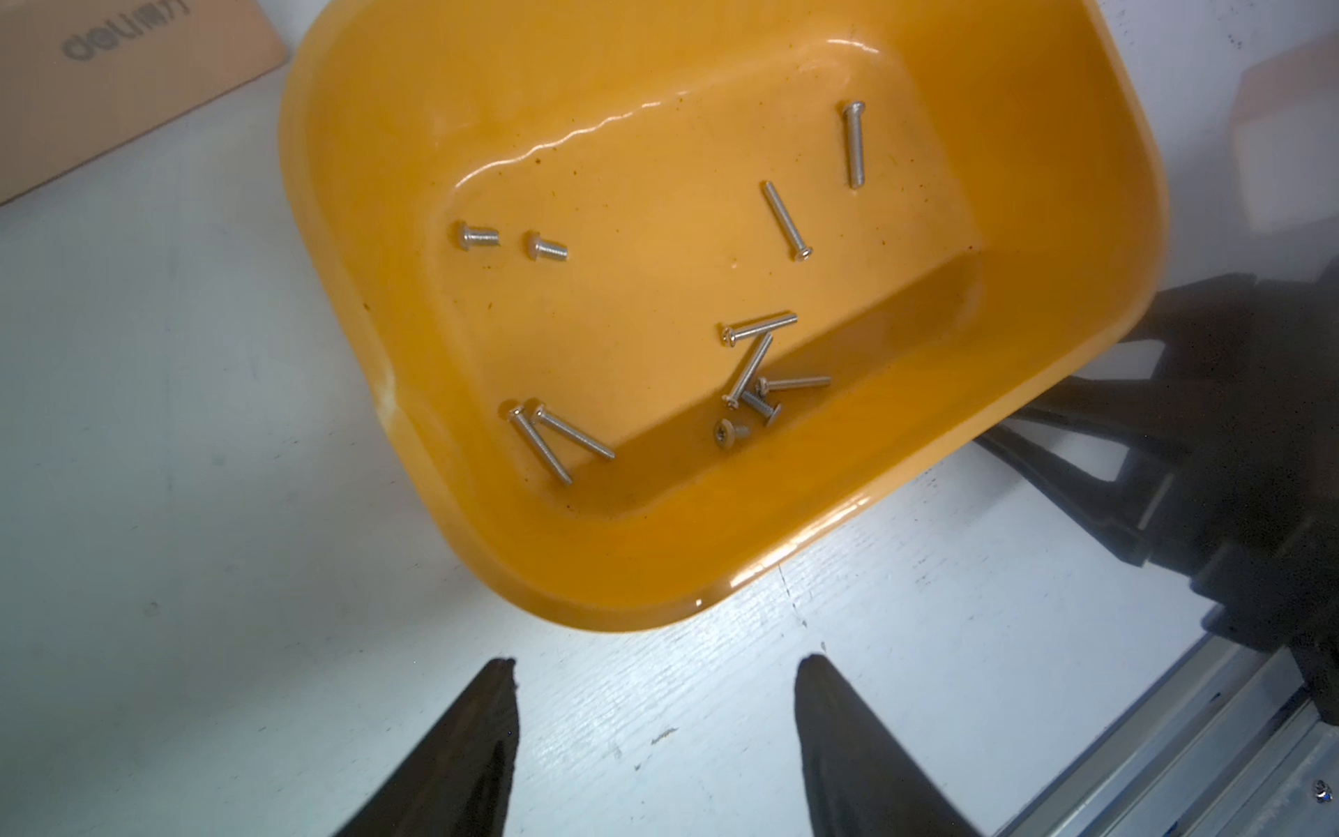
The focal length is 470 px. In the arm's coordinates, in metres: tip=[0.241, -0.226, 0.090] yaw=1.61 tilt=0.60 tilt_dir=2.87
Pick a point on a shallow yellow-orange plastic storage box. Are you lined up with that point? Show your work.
Shallow yellow-orange plastic storage box: at (602, 126)
Going straight down, the gripper lands at: (649, 648)
Offset right in the image ≈ -0.009 m
Offset up in the image ≈ 0.161 m
Image right, in the arm's axes = (cos(yaw), sin(yaw)) = (cos(1.61), sin(1.61)) = (-0.039, 0.999)
Image up, in the arm's axes = (-sin(yaw), cos(yaw)) = (-0.999, -0.039)
Move = offset right × image right + offset up × image up = -0.009 × (-0.039, 0.999) + 0.161 × (-0.999, -0.039) = (-0.160, -0.015) m
Goal = tip + move = (0.241, -0.226) + (-0.160, -0.015) = (0.081, -0.241) m
Length of the move = √((-0.160)² + (-0.015)²) = 0.161 m
Lined up (within 0.02 m)? 0.161 ≥ 0.02, so no
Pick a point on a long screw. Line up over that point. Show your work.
Long screw: at (541, 413)
Going straight down, the gripper lands at: (649, 648)
Offset right in the image ≈ -0.029 m
Offset up in the image ≈ 0.057 m
Image right, in the arm's axes = (cos(yaw), sin(yaw)) = (cos(1.61), sin(1.61)) = (-0.039, 0.999)
Image up, in the arm's axes = (-sin(yaw), cos(yaw)) = (-0.999, -0.039)
Move = offset right × image right + offset up × image up = -0.029 × (-0.039, 0.999) + 0.057 × (-0.999, -0.039) = (-0.056, -0.031) m
Goal = tip + move = (0.241, -0.226) + (-0.056, -0.031) = (0.185, -0.257) m
Length of the move = √((-0.056)² + (-0.031)²) = 0.064 m
Lined up before moving (within 0.02 m)? 0.064 ≥ 0.02, so no
